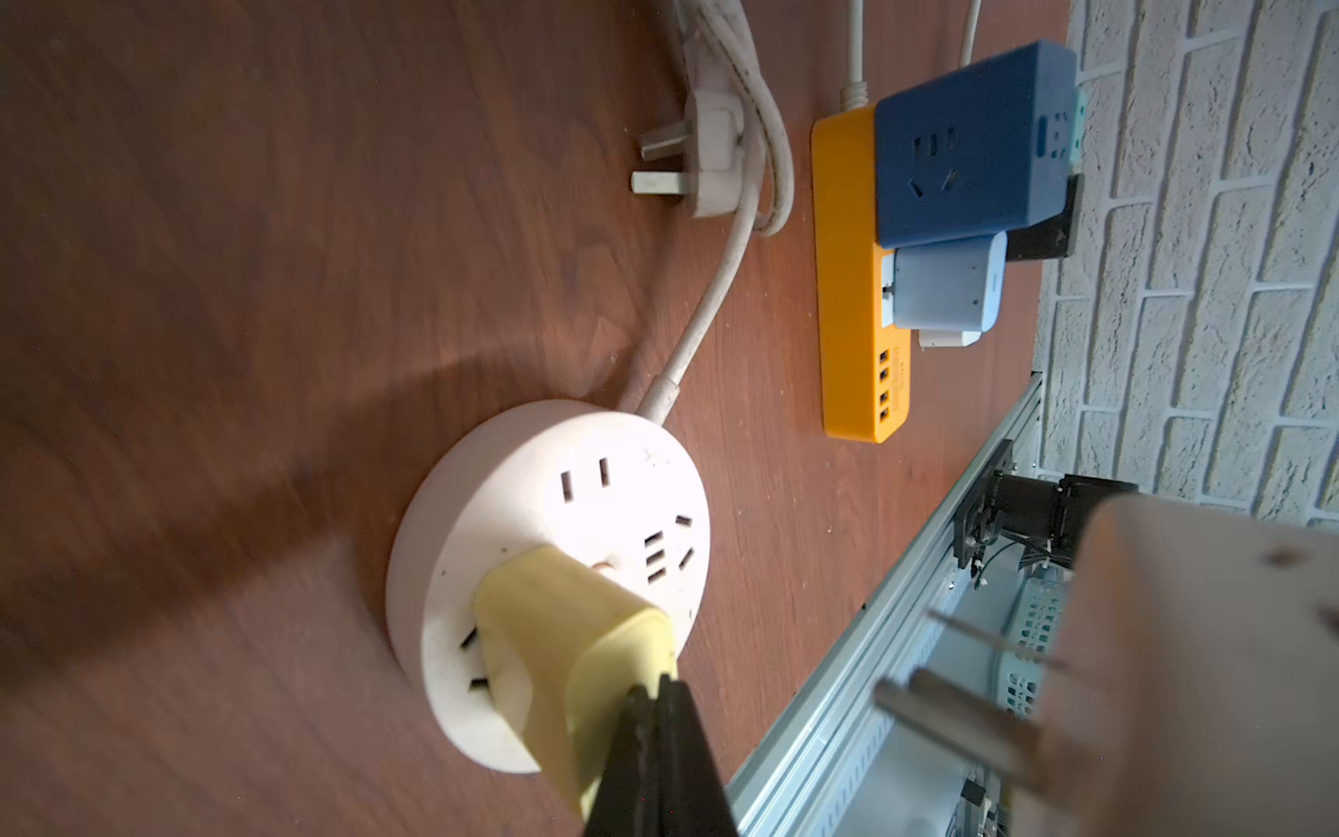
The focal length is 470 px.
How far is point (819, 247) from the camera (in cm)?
23.5
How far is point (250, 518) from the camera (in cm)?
10.0
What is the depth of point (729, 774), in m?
0.258
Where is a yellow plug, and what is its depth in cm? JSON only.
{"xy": [574, 637], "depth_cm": 8.6}
